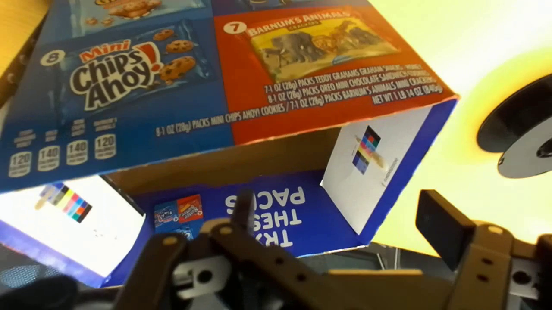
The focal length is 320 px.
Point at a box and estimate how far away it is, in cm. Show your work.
Position in the image: (172, 86)
Edge pixels: (13, 99), (389, 24)
Apparent size = sqrt((389 - 13)^2 + (99 - 24)^2) = 383 px
Physical size ≈ 23.4 cm
Depth = focal length * physical size / apparent size = 320 * 23.4 / 383 = 19.6 cm
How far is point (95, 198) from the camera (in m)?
0.246
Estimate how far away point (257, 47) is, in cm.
19.8
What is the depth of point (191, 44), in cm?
20.4
